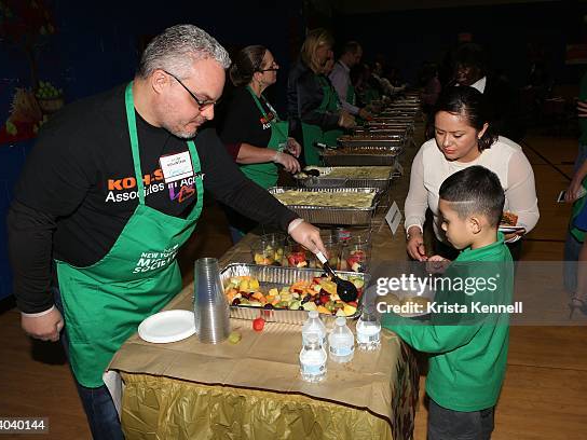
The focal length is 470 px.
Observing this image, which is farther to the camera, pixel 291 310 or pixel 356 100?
pixel 356 100

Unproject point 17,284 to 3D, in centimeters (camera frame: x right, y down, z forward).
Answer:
(-85, 20, 149)

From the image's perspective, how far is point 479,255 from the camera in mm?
1425

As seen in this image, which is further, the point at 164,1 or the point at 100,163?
the point at 164,1

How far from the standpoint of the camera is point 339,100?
5.23m

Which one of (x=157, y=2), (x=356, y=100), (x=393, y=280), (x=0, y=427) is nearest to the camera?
(x=393, y=280)

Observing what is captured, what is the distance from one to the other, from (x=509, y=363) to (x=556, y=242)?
2.12m

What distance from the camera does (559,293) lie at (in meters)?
3.47

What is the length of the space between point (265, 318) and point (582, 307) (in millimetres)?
2588

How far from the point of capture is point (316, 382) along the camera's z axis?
129 cm

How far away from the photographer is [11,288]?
3.72 metres

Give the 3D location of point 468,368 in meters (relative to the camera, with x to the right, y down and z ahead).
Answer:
(0.55, 0.46, 1.48)

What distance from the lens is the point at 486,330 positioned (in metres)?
1.43

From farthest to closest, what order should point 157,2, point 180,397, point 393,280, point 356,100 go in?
point 356,100, point 157,2, point 393,280, point 180,397

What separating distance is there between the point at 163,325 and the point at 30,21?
3.15m

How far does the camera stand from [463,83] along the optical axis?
335cm

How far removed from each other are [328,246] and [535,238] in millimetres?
3326

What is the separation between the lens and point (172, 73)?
1.42 meters

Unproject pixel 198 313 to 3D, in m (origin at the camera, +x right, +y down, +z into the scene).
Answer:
(-0.29, 0.28, 1.45)

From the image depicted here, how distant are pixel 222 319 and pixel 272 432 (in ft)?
1.17

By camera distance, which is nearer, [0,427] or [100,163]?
[100,163]

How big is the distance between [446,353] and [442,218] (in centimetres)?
43

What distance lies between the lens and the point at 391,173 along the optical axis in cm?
322
